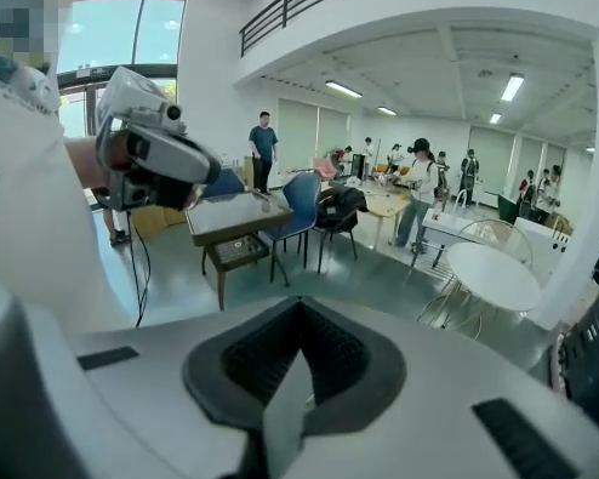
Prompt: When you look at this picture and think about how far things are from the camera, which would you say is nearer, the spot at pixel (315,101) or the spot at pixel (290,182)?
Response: spot at pixel (290,182)

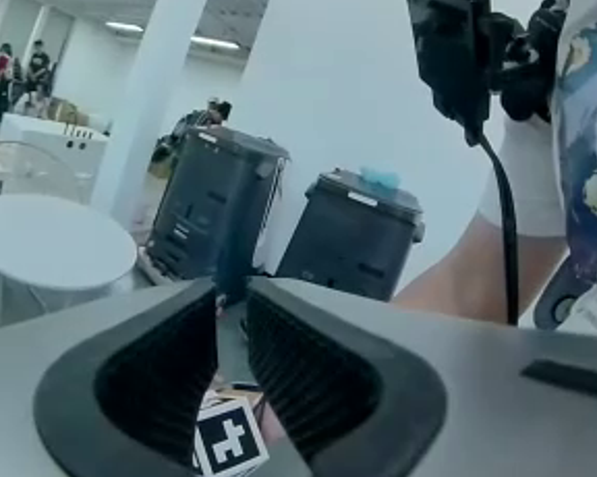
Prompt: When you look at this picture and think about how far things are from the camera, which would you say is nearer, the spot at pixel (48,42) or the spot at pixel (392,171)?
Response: spot at pixel (392,171)

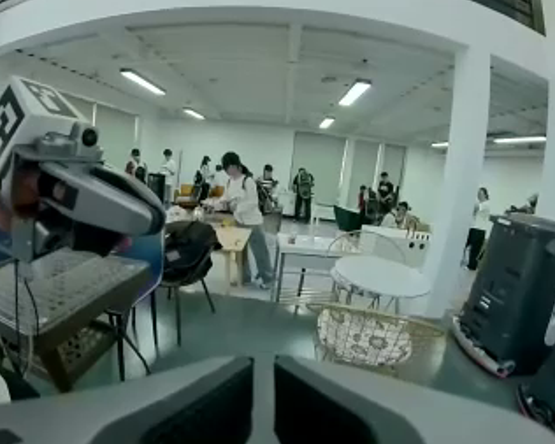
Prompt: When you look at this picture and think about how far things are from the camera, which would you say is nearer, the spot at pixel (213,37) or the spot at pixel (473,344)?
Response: spot at pixel (473,344)

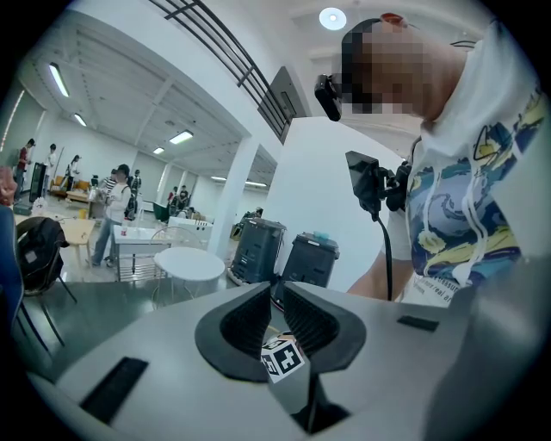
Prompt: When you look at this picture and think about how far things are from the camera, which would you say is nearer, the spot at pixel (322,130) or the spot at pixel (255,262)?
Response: spot at pixel (255,262)

